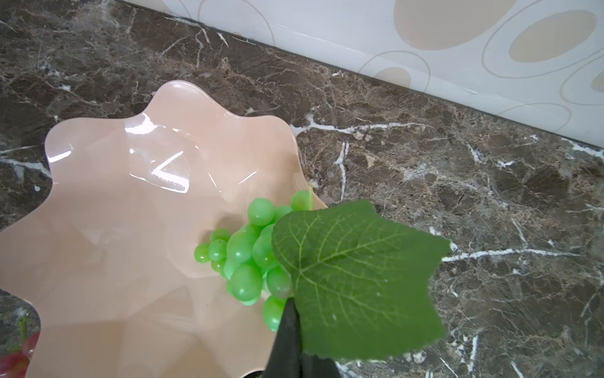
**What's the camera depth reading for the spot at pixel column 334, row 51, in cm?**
27.9 cm

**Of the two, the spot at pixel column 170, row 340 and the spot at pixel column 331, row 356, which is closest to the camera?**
the spot at pixel column 331, row 356

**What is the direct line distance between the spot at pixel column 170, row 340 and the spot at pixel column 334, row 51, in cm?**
35.3 cm

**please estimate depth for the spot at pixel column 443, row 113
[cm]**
29.8 cm

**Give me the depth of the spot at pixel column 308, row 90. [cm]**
27.4 cm

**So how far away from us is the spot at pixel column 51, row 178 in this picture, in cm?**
18.4 cm

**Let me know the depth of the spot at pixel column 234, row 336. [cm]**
19.4 cm

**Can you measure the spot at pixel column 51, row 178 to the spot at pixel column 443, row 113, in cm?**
44.2 cm

